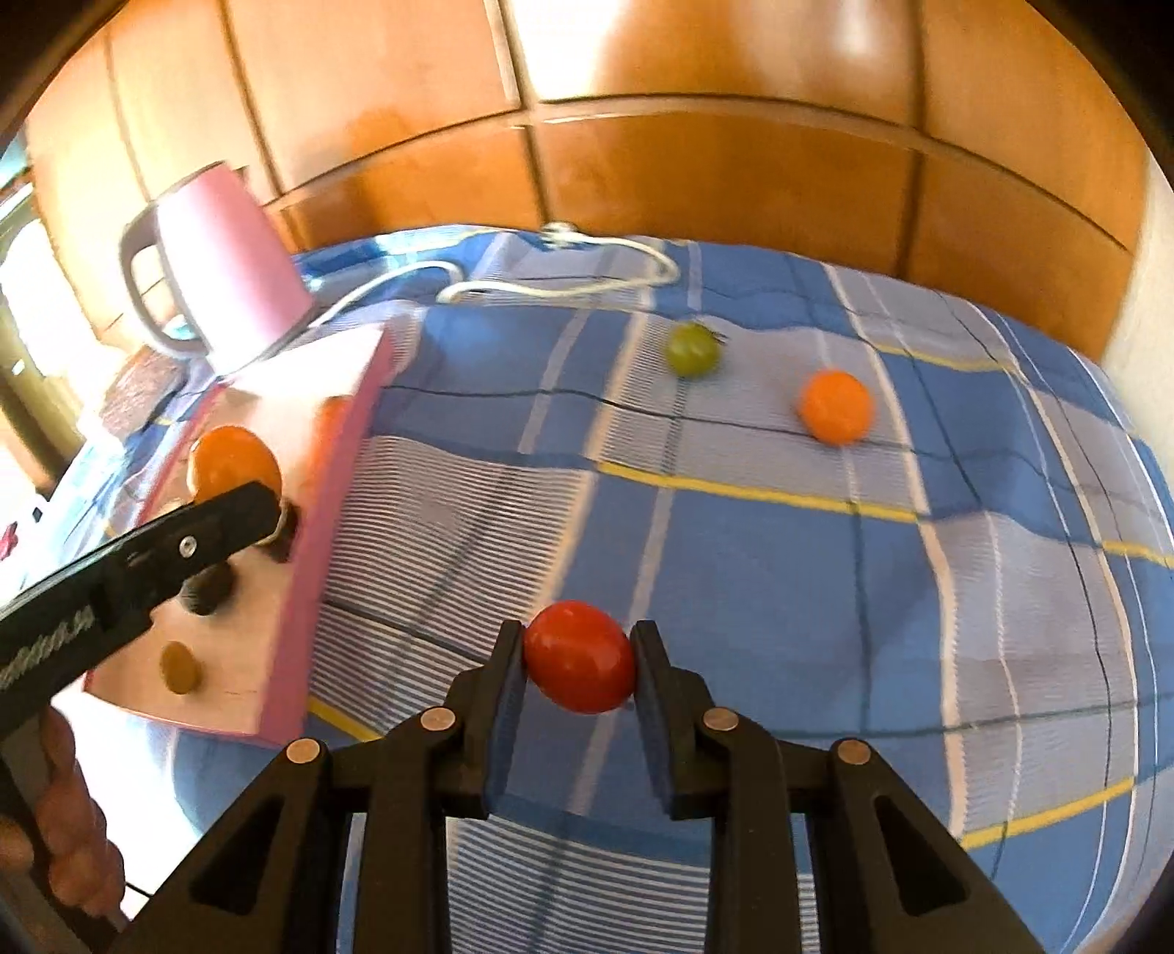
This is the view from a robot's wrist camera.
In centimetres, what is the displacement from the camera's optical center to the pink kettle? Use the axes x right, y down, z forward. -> (-33.8, -22.1, 31.7)
